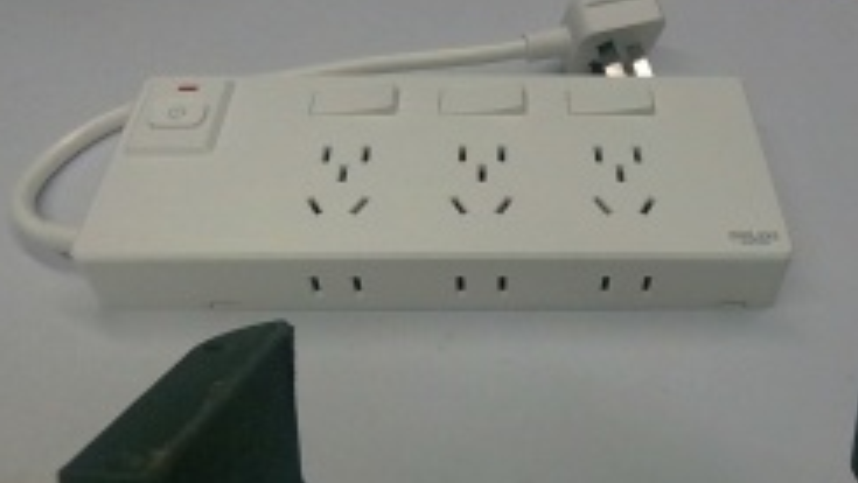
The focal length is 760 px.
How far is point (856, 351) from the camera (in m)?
0.232
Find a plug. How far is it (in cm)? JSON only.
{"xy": [607, 29], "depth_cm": 28.0}
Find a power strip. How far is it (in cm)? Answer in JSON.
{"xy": [302, 190], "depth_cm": 23.6}
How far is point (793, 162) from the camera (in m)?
0.282
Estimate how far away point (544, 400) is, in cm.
22.1
